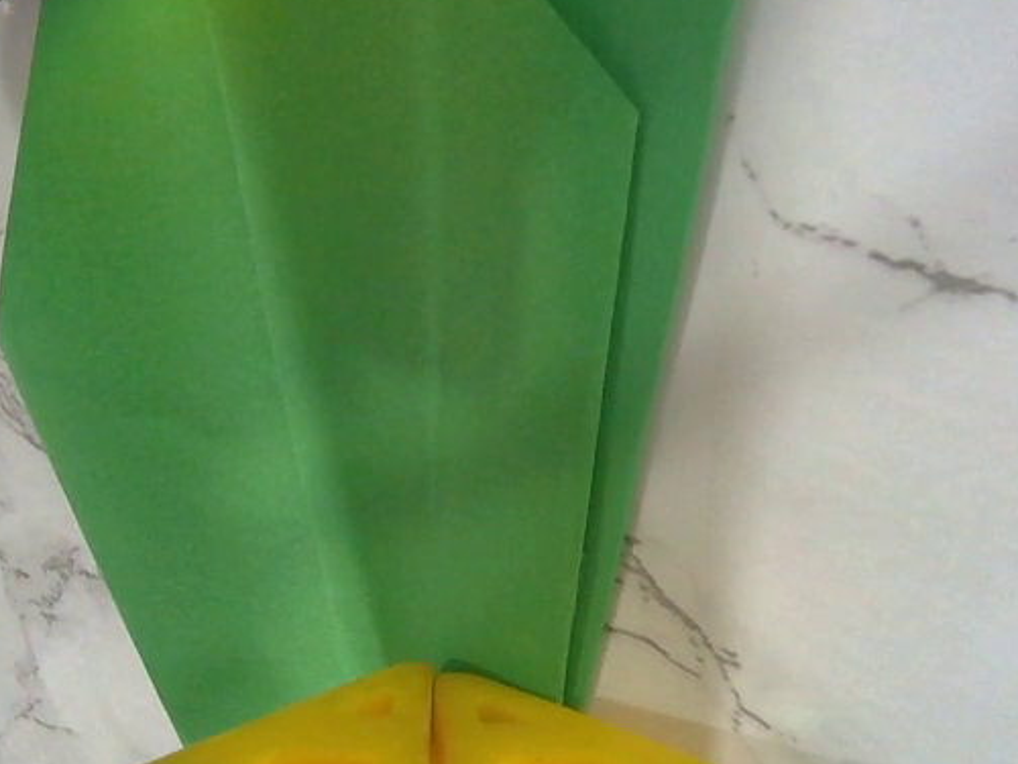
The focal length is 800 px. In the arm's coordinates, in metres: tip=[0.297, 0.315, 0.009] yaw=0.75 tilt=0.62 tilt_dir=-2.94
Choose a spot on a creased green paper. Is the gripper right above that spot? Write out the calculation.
Creased green paper: at (322, 190)
Spot straight below the gripper: (444, 707)
Error right in the picture ≈ -0.013 m
Error up in the picture ≈ 0.059 m
Picture right, in the arm's axes = (cos(yaw), sin(yaw)) = (cos(0.75), sin(0.75)) = (0.732, 0.682)
Picture up, in the arm's axes = (-sin(yaw), cos(yaw)) = (-0.682, 0.732)
Move = error right × picture right + error up × picture up = -0.013 × (0.732, 0.682) + 0.059 × (-0.682, 0.732) = (-0.050, 0.034) m
Goal = tip + move = (0.297, 0.315) + (-0.050, 0.034) = (0.247, 0.349) m
Distance to move = √((-0.050)² + 0.034²) = 0.060 m
Lined up (within 0.02 m)? 0.060 ≥ 0.02, so no
